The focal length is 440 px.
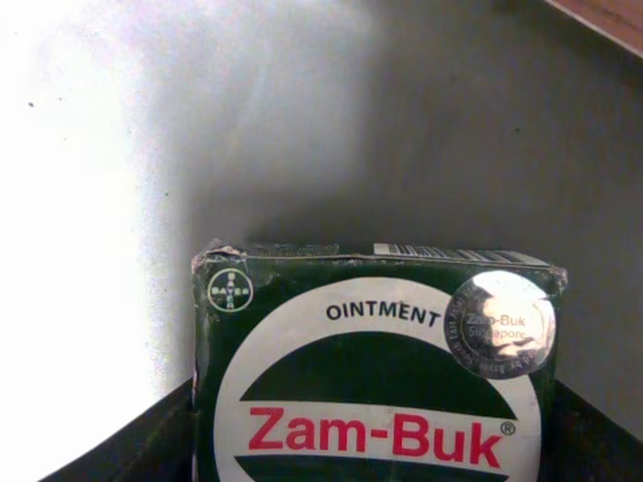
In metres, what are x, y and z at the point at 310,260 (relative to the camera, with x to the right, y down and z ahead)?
(-0.002, 0.003, 0.072)

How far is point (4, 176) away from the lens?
0.102m

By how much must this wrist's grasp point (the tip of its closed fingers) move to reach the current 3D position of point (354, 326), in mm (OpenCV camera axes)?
(-3, -20, -23)

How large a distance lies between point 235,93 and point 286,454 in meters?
0.073

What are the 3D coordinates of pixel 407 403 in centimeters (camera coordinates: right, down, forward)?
(1.4, 2.7, 7.1)

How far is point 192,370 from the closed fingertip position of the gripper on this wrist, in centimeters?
3.9

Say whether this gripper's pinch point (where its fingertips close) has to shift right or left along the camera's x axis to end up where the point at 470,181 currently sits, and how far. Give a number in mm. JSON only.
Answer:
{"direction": "right", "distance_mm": 25}

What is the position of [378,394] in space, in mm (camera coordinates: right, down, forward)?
(10, 25, 72)

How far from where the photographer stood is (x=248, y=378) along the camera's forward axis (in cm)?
7.4

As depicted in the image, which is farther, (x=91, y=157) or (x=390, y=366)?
(x=91, y=157)

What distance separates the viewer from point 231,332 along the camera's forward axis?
0.074 meters

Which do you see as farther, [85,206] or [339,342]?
[85,206]

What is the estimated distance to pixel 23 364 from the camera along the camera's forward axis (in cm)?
10.6

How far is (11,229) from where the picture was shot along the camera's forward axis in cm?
10.3

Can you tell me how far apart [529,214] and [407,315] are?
4.3 cm

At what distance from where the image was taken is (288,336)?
73mm

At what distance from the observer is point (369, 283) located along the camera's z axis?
7.1cm

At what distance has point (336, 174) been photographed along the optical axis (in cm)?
9.6

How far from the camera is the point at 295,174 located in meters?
0.097

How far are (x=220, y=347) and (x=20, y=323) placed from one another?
60 millimetres

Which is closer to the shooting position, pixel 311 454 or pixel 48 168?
pixel 311 454

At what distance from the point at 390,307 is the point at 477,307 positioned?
1.4 cm

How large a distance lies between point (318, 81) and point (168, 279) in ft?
0.181

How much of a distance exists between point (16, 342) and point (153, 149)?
0.054m
